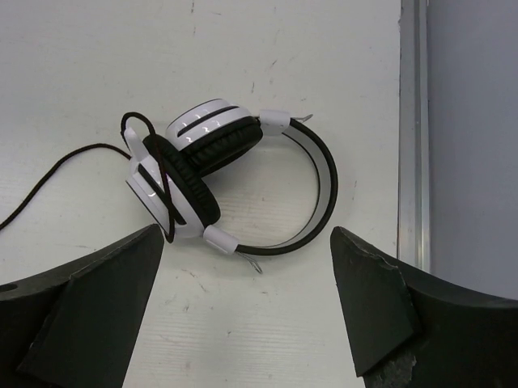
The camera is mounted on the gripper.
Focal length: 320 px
**Quick check: width of the headphones at pixel (x=214, y=132)?**
About 0.136m across.

**Give me a length estimate for the headphones at pixel (x=214, y=132).**
I'd guess 0.206m.

**Give the depth of the headphones at pixel (x=214, y=132) relative to the camera.**
Around 0.269m.

